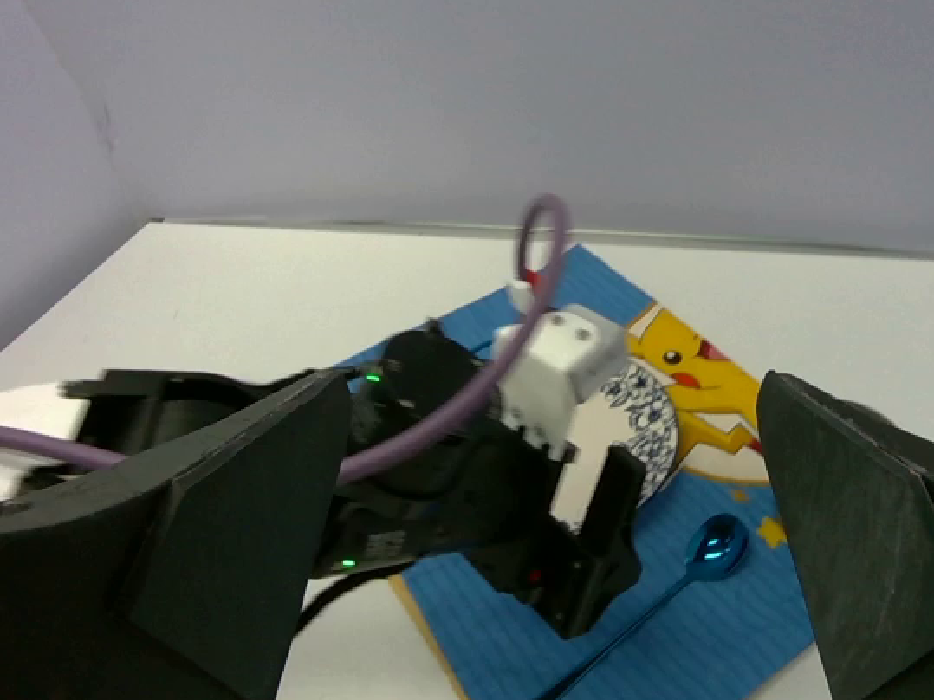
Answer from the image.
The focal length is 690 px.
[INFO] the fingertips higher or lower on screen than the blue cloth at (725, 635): higher
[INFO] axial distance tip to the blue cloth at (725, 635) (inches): 1.8
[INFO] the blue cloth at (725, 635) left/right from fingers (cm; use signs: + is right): 12.3
